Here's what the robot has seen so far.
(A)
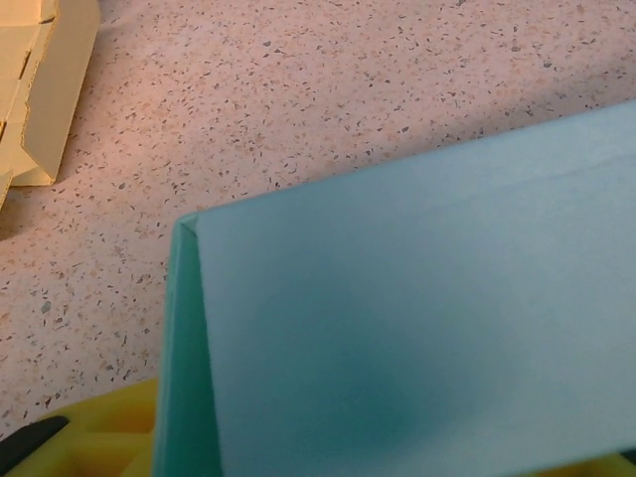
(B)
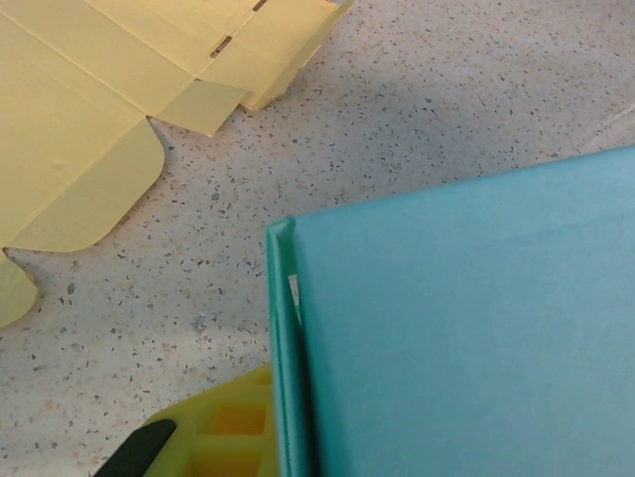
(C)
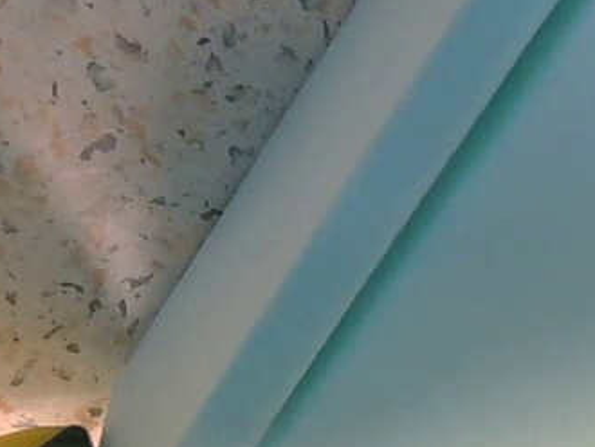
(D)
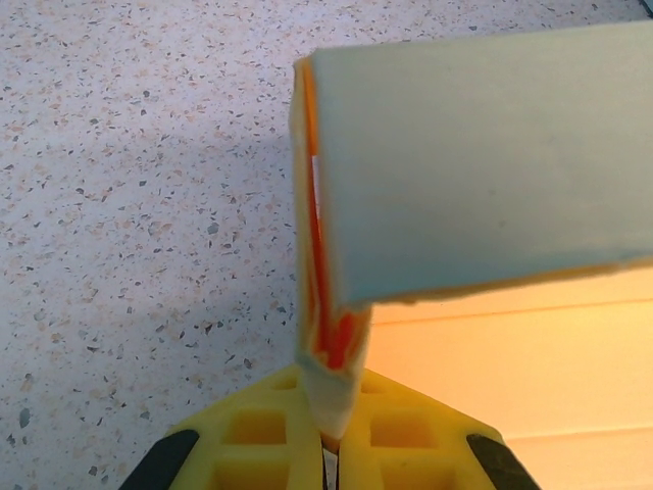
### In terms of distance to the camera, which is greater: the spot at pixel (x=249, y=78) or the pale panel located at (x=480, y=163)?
the spot at pixel (x=249, y=78)

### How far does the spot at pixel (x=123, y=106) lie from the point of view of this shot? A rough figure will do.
7 in

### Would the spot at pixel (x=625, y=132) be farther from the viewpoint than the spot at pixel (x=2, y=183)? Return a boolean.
false

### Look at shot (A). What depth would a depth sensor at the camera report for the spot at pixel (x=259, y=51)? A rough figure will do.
8 in

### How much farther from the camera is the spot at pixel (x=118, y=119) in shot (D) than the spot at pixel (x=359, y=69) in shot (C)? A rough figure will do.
4 in

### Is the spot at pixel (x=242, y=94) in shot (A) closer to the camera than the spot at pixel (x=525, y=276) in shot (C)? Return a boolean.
false

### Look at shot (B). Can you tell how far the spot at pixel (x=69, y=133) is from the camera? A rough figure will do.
8 in

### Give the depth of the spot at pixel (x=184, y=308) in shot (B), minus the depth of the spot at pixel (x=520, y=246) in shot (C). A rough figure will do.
5 in

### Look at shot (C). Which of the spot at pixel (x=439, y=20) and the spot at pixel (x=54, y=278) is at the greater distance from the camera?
the spot at pixel (x=54, y=278)

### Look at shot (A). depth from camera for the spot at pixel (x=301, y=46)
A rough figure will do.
8 in

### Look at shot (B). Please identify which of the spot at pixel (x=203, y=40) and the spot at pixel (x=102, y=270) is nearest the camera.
the spot at pixel (x=102, y=270)

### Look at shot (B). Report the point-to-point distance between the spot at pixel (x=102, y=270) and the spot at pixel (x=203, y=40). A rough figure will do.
6 in

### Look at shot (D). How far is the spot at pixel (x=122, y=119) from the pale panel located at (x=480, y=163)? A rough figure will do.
7 in

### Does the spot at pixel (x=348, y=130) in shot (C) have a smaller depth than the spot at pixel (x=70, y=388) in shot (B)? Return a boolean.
true

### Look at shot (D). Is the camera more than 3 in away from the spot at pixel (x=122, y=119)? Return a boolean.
true

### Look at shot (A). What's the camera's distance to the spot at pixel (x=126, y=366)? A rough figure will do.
6 in

